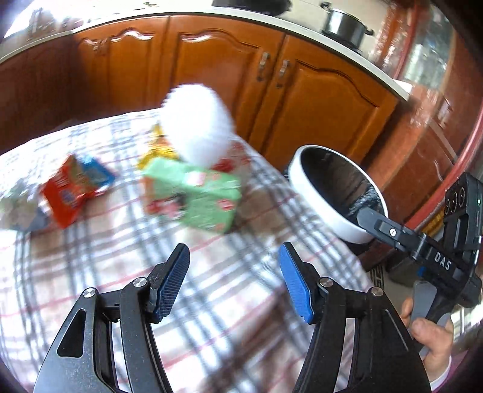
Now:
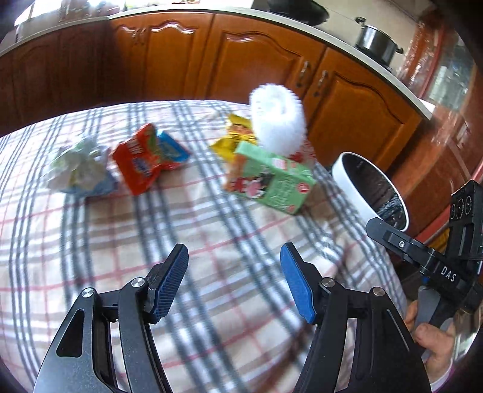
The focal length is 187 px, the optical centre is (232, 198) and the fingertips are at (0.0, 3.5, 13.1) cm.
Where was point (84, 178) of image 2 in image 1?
[19, 219]
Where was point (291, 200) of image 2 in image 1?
[217, 218]
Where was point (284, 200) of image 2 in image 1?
[208, 219]
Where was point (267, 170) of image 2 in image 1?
[176, 189]
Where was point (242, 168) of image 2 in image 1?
[153, 189]
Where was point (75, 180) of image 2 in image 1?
[14, 220]
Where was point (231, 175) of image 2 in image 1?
[146, 198]
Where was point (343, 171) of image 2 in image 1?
[300, 169]
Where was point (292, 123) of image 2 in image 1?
[209, 128]
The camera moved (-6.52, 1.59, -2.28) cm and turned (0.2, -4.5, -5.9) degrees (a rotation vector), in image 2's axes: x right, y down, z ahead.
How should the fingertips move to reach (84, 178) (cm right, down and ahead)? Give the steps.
Match in image 1: (19, 219)
Lens distortion: too large to triangulate
Depth by eye ≈ 11.9 cm
Right of the camera ≈ -12.3 cm
Down from the camera ≈ -1.6 cm
Offset = (right, down, depth) - fingertips = (-12.3, -1.6, 11.9) - (0.0, 3.5, 13.1) = (-12.3, -5.1, -1.2) cm
Is that point where the fingertips would close? no
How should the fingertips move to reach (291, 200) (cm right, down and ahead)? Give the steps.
Match in image 1: (217, 218)
Lens distortion: small
With the camera's turn undone = (217, 218) rotated by (-0.2, 4.5, 5.9) degrees = (230, 218)
Parallax in x = 230 - 291 = -61 px
Pixels from centre = 230 - 232 = -2 px
Depth = (focal length * move right - pixels from centre * move ahead) / parallax = (187 * (-6.52) - (-2) * (-2.28)) / (-61) = (-1219.24 - 4.56) / (-61) = -1223.8 / (-61) = 20.1 cm
Right of the camera ≈ 6.5 cm
Down from the camera ≈ 0.2 cm
Offset = (right, down, depth) - fingertips = (6.5, 0.2, 20.1) - (0.0, 3.5, 13.1) = (6.5, -3.3, 7.0) cm
Is that point where the fingertips would close? no
